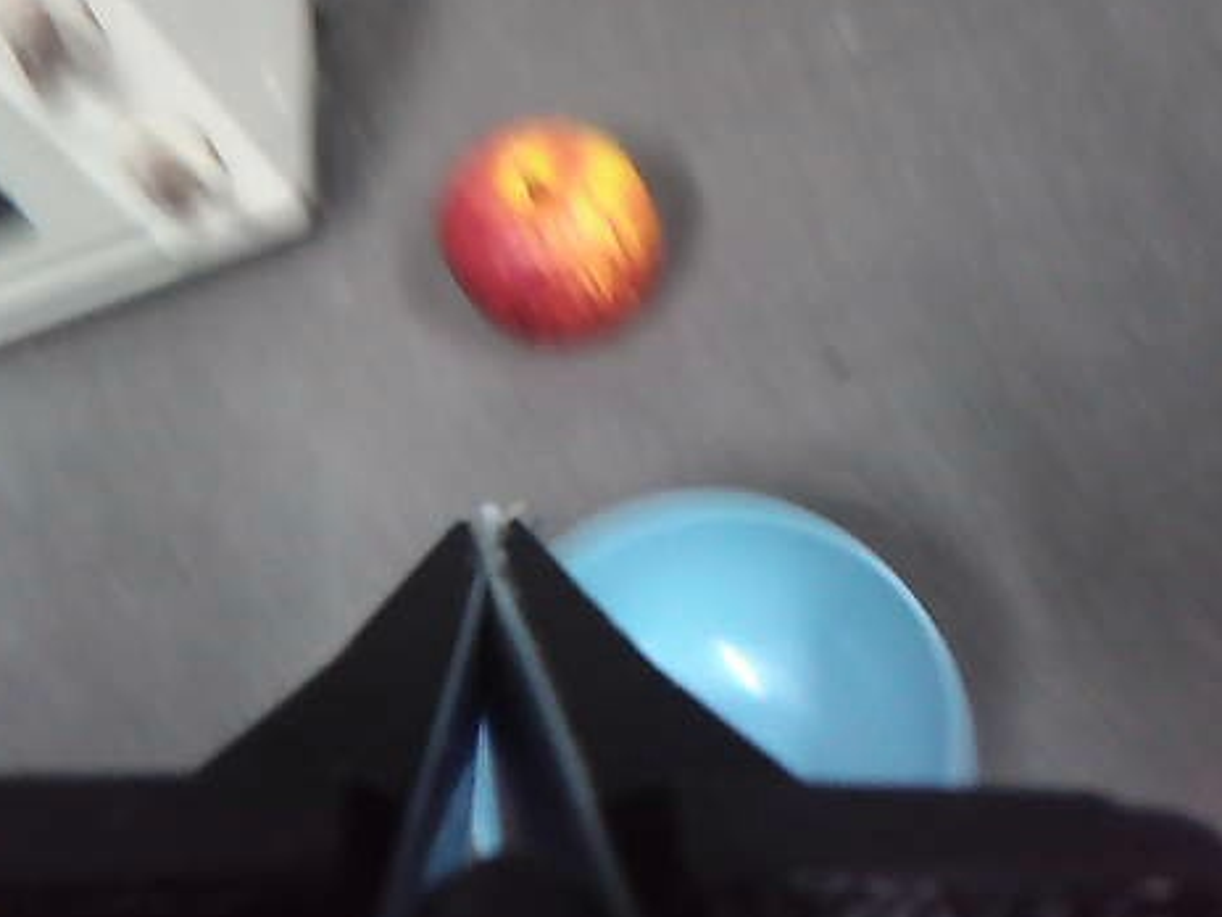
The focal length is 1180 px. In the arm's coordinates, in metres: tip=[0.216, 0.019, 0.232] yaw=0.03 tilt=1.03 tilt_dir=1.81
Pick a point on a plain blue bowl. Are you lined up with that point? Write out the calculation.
Plain blue bowl: pixel (775, 636)
Where the gripper would land if lowered straight down: (774, 912)
Gap right in the image ≈ 0.012 m
Gap up in the image ≈ 0.066 m
Image right, in the arm's axes = (cos(yaw), sin(yaw)) = (cos(0.03), sin(0.03)) = (1.000, 0.030)
Image up, in the arm's axes = (-sin(yaw), cos(yaw)) = (-0.030, 1.000)
Move = gap right × image right + gap up × image up = 0.012 × (1.000, 0.030) + 0.066 × (-0.030, 1.000) = (0.010, 0.066) m
Goal = tip + move = (0.216, 0.019) + (0.010, 0.066) = (0.226, 0.085) m
Length of the move = √(0.010² + 0.066²) = 0.067 m
Lined up (within 0.02 m)? 0.067 ≥ 0.02, so no
